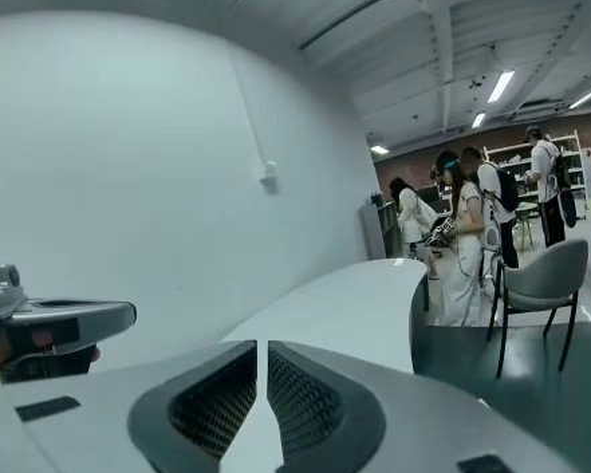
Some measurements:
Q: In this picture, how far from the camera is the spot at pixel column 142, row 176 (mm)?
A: 511 millimetres.
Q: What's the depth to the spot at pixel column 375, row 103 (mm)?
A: 2830 millimetres.
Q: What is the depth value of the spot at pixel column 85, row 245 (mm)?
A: 369 millimetres.
